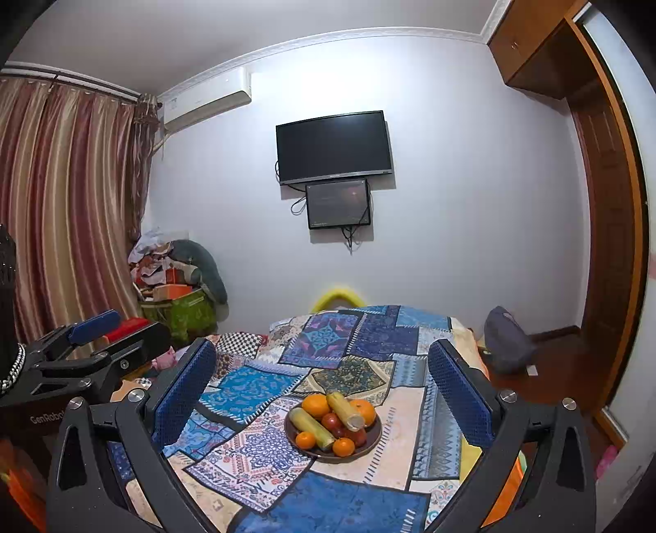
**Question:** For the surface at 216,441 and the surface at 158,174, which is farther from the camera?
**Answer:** the surface at 158,174

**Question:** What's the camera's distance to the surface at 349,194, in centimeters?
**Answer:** 148 centimeters

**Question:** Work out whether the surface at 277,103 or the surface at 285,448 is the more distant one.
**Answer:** the surface at 277,103

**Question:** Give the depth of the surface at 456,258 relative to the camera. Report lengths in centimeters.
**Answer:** 148 centimeters

